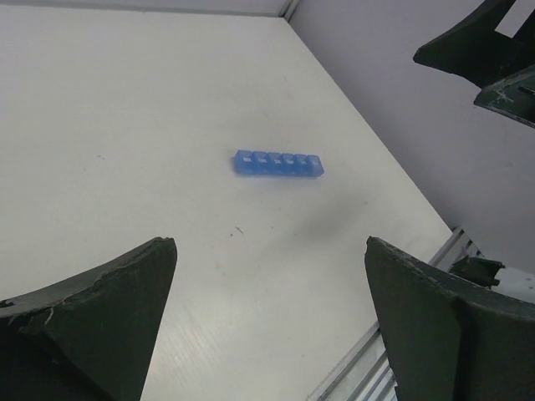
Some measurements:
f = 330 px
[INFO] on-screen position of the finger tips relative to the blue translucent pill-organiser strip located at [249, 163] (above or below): Below.
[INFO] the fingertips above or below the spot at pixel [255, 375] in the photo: Above.
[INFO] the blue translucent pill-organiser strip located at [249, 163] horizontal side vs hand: Left.
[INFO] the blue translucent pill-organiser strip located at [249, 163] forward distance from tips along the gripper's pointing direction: 30 centimeters.
